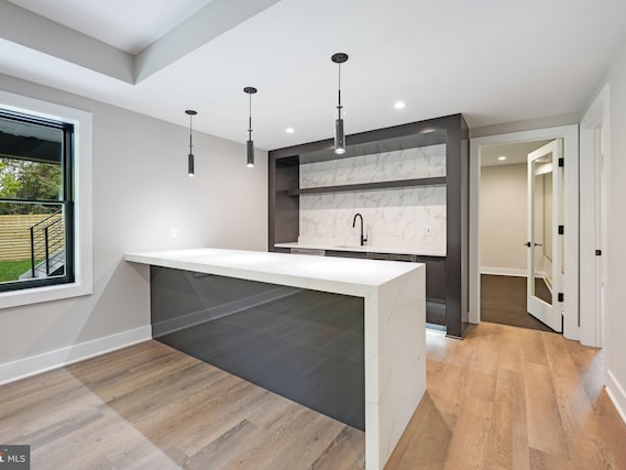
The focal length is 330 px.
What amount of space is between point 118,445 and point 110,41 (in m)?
2.68

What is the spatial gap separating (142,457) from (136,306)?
1.90 metres

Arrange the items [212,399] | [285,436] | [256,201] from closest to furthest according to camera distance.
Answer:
1. [285,436]
2. [212,399]
3. [256,201]

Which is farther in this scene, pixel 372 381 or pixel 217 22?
pixel 217 22

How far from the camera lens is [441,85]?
8.62 feet

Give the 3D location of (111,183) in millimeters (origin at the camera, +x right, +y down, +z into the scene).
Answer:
(-1890, -486, 3016)

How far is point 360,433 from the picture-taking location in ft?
6.09

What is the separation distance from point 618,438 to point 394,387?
1.29 m

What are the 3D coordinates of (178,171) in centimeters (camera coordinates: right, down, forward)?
(-150, -71, 360)

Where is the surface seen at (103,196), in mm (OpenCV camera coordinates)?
(-1930, -356, 2964)

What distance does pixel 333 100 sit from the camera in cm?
292

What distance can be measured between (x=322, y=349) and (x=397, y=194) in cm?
283

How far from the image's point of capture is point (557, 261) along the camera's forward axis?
3.57 m

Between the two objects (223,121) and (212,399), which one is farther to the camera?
(223,121)

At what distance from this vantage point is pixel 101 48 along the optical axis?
2378mm

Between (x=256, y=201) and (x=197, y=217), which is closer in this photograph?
(x=197, y=217)

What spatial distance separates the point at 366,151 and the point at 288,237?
5.66 ft

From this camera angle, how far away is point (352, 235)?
466cm

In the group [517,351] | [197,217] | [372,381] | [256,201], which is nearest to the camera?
[372,381]

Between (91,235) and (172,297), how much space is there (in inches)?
35.4

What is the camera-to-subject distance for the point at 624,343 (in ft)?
6.88

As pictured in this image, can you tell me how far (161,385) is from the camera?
238cm

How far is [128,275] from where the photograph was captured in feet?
10.5
